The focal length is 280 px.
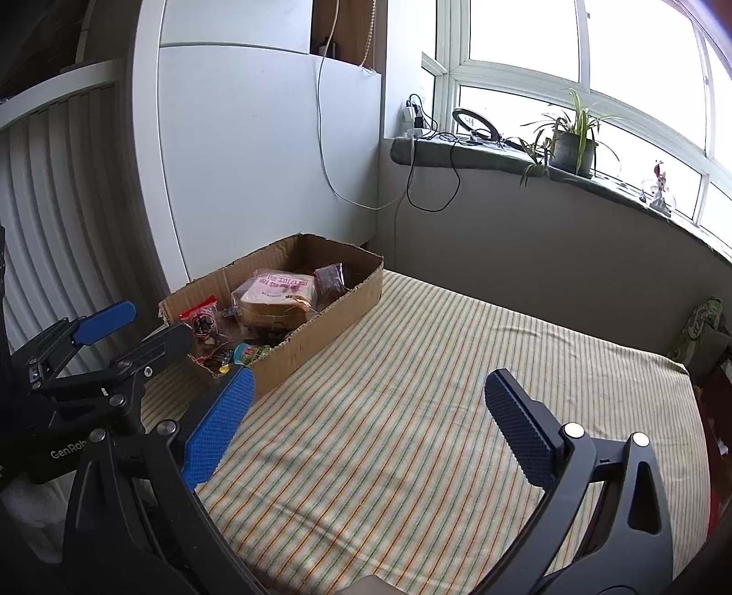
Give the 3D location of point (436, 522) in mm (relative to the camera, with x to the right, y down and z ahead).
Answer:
(53, 179, 157)

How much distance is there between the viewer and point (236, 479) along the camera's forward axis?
17.6cm

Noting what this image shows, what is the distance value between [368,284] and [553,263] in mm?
592

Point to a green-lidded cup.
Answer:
(252,354)

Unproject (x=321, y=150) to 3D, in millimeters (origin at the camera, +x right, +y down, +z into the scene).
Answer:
(-99, -299, 549)

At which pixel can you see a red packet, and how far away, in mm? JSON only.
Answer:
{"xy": [201, 316], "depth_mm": 290}

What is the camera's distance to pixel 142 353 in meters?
0.102

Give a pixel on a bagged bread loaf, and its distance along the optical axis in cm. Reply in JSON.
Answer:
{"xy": [277, 298], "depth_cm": 29.2}

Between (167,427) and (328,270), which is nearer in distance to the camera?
(167,427)

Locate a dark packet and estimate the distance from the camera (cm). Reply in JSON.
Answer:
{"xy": [331, 279], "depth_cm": 36.9}

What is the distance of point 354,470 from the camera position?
197mm

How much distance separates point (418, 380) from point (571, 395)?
192 mm

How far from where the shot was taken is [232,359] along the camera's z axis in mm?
273

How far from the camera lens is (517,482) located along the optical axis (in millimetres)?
177

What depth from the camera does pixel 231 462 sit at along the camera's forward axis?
7.43 inches

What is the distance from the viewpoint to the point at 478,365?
300 mm

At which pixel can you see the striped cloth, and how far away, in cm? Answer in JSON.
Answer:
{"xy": [435, 389], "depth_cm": 27.3}

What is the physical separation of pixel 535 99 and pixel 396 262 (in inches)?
43.76

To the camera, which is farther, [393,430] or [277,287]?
[277,287]

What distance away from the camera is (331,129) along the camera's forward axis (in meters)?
0.554

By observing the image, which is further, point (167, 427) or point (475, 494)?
point (475, 494)

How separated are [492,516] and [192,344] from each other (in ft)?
0.821

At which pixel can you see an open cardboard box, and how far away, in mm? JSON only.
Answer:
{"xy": [330, 316], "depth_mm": 289}
